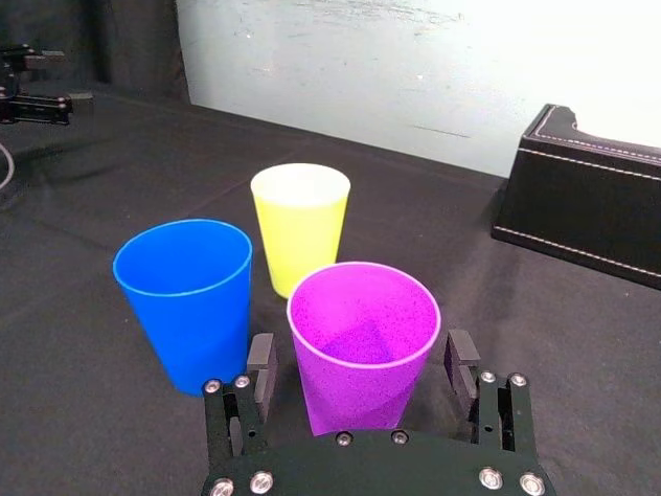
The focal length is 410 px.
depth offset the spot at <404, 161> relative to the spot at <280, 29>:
-33 centimetres
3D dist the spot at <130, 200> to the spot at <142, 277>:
23 centimetres
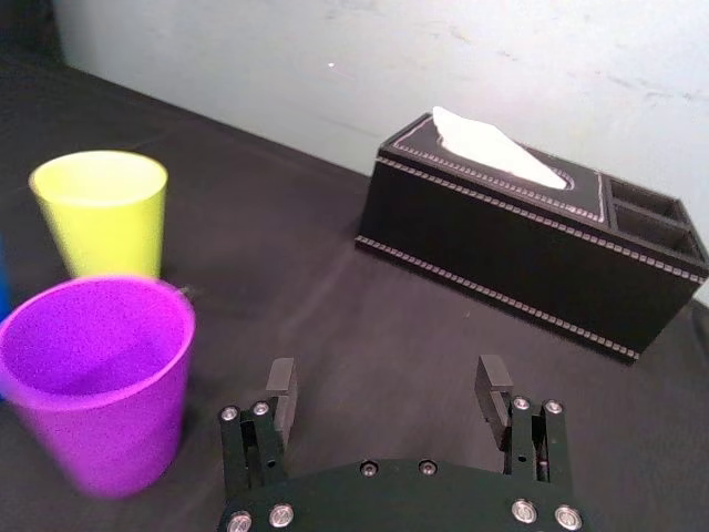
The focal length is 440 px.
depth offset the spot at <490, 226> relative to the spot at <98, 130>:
-14 centimetres
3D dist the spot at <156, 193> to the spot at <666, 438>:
35 centimetres
